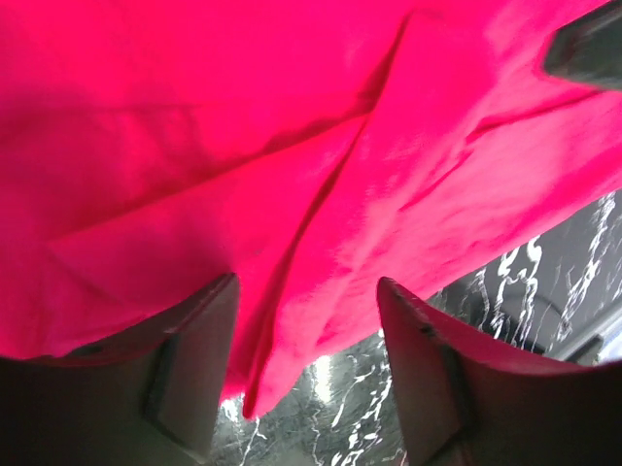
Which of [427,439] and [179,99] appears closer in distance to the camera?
[427,439]

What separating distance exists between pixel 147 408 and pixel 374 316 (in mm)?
147

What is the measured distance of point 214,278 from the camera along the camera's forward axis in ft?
0.477

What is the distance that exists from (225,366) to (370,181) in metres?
0.095

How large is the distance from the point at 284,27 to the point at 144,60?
0.050 metres

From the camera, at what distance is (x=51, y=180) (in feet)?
0.365

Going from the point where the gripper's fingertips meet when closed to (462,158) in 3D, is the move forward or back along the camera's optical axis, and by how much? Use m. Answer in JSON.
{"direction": "forward", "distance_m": 0.060}

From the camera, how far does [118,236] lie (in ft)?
0.402

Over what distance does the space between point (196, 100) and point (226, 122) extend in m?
0.013

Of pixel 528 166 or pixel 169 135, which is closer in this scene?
pixel 169 135

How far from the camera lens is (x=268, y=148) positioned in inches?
5.73

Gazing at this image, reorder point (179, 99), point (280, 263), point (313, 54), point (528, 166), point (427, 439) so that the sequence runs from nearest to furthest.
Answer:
point (427, 439), point (179, 99), point (313, 54), point (280, 263), point (528, 166)

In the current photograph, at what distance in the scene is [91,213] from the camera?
12.1 centimetres

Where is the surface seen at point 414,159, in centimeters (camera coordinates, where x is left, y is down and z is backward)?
(-4.6, -3.5, -17.1)

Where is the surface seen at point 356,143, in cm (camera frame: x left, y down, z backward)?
(-1.8, -3.9, -15.9)

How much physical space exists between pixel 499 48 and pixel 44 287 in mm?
232

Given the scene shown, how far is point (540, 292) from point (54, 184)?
412 millimetres

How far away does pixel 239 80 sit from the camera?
0.426 feet

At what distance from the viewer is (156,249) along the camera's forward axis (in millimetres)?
130

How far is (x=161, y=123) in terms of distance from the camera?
0.397 feet

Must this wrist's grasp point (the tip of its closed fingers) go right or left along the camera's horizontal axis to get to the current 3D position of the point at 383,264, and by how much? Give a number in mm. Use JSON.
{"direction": "right", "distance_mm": 39}

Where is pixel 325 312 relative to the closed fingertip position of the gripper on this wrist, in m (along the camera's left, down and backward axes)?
(-0.008, 0.016, -0.025)

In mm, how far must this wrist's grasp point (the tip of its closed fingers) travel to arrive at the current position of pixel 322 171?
47

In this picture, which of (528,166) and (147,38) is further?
(528,166)

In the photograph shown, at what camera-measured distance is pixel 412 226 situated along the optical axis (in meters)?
0.204

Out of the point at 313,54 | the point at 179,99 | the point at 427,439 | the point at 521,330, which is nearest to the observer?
the point at 427,439

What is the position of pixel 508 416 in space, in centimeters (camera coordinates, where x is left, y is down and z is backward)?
(-2.8, 2.6, -5.4)
